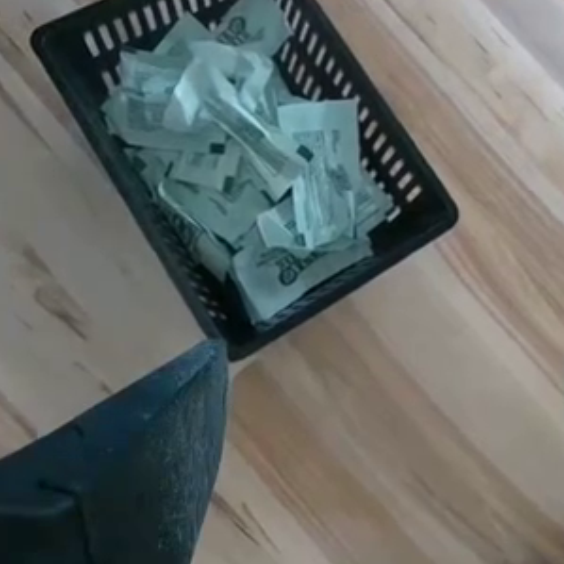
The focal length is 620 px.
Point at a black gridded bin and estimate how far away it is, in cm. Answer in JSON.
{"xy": [78, 42], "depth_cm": 25.1}
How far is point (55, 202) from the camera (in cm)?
28.2
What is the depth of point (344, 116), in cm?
26.9
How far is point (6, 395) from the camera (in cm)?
26.0
